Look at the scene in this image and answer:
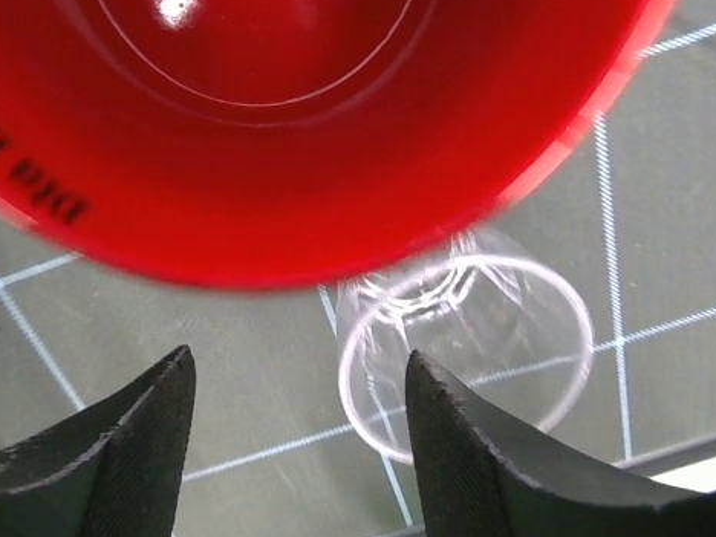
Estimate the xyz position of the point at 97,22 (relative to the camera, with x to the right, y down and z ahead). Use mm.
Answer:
(-69, -66, 156)

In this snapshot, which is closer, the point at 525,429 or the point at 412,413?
the point at 525,429

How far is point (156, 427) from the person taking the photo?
108mm

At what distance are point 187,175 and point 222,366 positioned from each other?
131 millimetres

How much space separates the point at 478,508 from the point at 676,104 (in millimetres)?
170

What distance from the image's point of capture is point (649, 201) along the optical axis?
219mm

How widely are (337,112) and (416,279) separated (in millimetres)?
74

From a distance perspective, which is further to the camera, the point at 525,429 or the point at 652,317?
the point at 652,317

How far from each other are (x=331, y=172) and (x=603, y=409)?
0.201 metres

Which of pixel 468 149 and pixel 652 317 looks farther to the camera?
pixel 652 317

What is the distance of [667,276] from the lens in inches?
9.26

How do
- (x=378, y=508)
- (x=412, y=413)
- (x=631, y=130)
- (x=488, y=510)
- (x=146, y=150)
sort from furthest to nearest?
(x=378, y=508), (x=631, y=130), (x=412, y=413), (x=146, y=150), (x=488, y=510)

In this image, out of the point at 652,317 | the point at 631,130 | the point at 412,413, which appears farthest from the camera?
the point at 652,317

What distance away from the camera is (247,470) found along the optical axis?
0.818 ft

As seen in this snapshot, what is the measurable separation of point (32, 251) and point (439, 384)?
0.483 feet

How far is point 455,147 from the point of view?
3.89 inches

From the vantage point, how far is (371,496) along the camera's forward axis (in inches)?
10.49

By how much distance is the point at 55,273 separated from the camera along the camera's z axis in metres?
0.197

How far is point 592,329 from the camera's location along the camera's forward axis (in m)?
0.241

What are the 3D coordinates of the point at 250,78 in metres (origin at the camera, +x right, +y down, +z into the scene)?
(-0.031, -0.054, 0.171)

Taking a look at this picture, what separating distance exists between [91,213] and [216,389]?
0.155 m

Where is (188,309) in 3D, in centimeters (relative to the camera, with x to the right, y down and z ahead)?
(-6.1, 1.5, 21.1)

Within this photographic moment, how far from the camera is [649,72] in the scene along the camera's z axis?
199 mm
